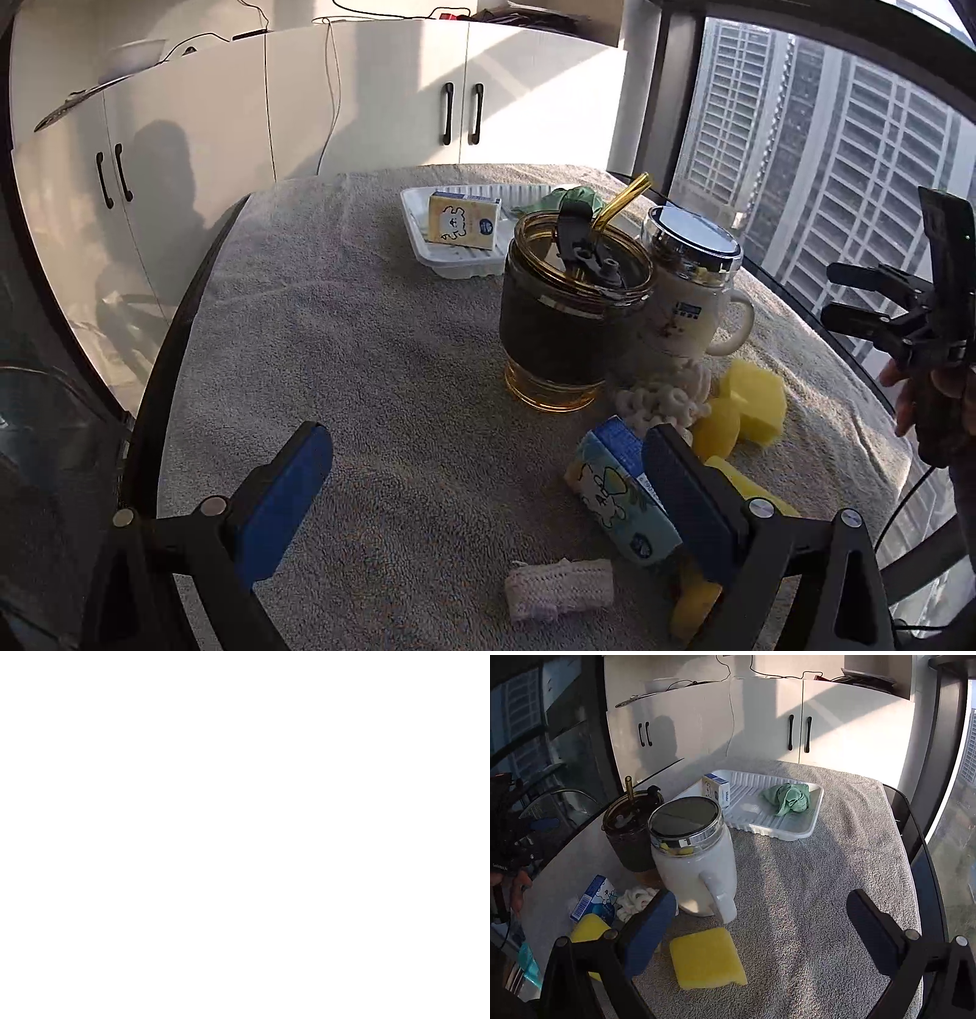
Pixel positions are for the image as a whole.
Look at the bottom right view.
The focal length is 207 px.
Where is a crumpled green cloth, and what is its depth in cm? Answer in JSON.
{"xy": [788, 797], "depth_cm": 36.5}
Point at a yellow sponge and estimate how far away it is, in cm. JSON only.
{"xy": [705, 958], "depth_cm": 16.1}
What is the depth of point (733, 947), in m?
0.17
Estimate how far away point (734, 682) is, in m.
0.60
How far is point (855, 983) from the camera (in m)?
0.15
